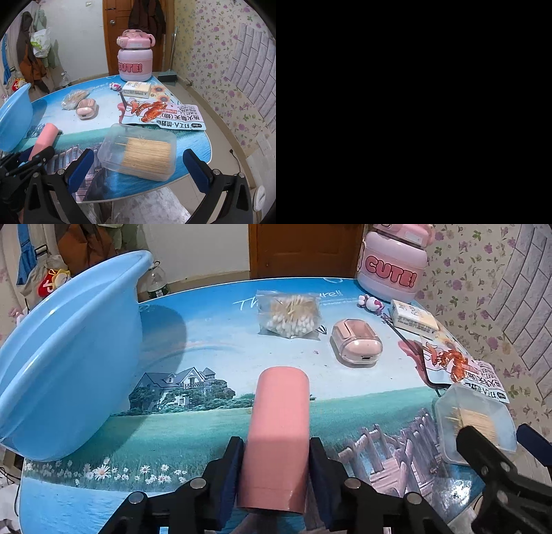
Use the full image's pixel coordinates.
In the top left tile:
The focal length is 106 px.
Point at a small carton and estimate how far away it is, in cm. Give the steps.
Pixel: (138, 88)
Opposite edges: (122, 88), (150, 90)
Size in the image = sqrt((150 - 122)^2 + (90 - 88)^2) = 28 px
Physical size: about 6.5 cm
Distance = focal length * physical size / size in the image = 106 * 6.5 / 28 = 24.6 cm
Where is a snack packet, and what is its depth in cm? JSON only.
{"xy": [163, 115], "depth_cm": 18.5}
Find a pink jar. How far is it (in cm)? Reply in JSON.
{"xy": [135, 65], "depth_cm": 25.2}
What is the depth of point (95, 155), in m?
0.141
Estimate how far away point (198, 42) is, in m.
0.785
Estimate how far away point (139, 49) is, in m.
0.234
